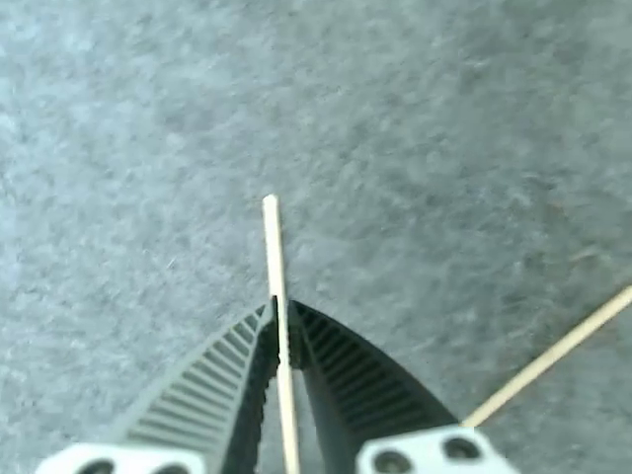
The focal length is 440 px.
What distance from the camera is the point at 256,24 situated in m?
0.173

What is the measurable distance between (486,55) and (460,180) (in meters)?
0.050

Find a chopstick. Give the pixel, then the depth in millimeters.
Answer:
(553,356), 207 millimeters

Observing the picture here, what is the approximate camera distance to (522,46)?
18.0 cm

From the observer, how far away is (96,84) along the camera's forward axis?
6.86 inches

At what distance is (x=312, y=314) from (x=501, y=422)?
0.149 m

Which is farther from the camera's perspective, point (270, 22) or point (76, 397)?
point (76, 397)

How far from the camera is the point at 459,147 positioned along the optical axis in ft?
0.614

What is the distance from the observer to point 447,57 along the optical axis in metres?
0.179

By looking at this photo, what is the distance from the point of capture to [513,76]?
0.182 metres

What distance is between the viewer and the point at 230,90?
0.177 meters

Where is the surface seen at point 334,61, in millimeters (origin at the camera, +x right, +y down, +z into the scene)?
(8, -70, 177)

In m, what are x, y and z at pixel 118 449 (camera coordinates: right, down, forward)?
(-0.032, 0.035, 0.074)

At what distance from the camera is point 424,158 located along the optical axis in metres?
0.187

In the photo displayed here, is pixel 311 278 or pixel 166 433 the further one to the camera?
pixel 311 278

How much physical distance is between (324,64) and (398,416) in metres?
0.139

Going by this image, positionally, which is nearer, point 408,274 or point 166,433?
point 166,433

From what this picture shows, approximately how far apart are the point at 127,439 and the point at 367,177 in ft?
0.449
